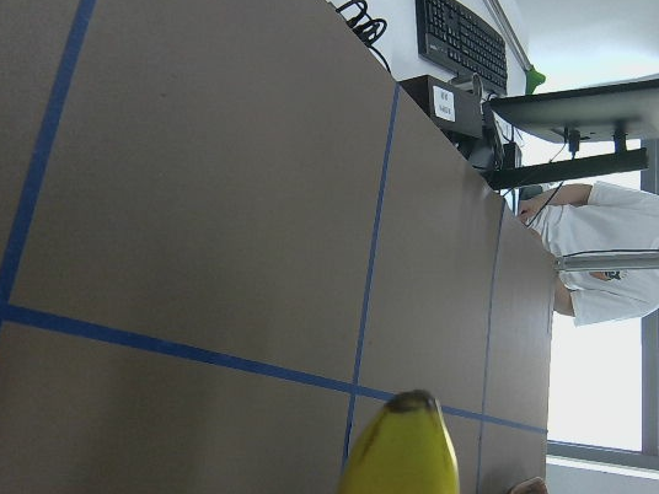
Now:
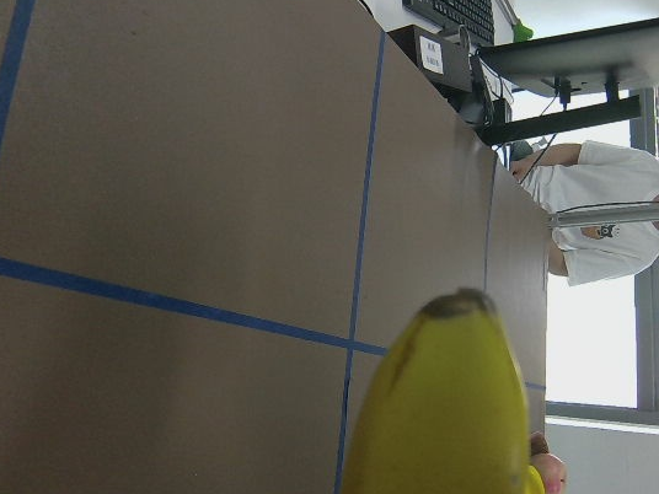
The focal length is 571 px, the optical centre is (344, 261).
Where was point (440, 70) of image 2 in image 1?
[452, 118]
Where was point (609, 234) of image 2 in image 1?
[616, 276]
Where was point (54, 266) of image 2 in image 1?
[78, 315]
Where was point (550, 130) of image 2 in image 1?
[558, 178]
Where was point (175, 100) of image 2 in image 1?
[198, 156]
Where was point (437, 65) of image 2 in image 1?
[449, 113]
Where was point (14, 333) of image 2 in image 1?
[37, 380]
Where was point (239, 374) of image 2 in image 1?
[245, 418]
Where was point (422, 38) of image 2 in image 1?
[435, 88]
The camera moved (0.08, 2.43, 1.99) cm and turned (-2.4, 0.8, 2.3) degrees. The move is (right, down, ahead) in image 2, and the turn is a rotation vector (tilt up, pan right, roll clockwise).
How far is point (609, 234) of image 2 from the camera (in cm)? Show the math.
In image 1: (616, 276)
Lens distortion: small
Corrected for the turn = (616, 276) rotated by (2.4, -0.8, -2.3) degrees = (606, 241)
Disparity in y = 241 - 234 = 7 px, too small to triangulate
Estimated depth: about 204.2 cm
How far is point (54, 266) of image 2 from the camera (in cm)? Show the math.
In image 1: (78, 315)
Lens distortion: small
Corrected for the turn = (78, 315) rotated by (2.4, -0.8, -2.3) degrees = (71, 302)
Disparity in y = 302 - 266 = 36 px
Pixels from centre = 302 - 261 = 41 px
Depth = (focal length * move down - pixels from centre * move ahead) / disparity = (571 * 2.43 - 41 * 1.99) / 36 = (1387.53 - 81.59) / 36 = 1305.94 / 36 = 36.3 cm
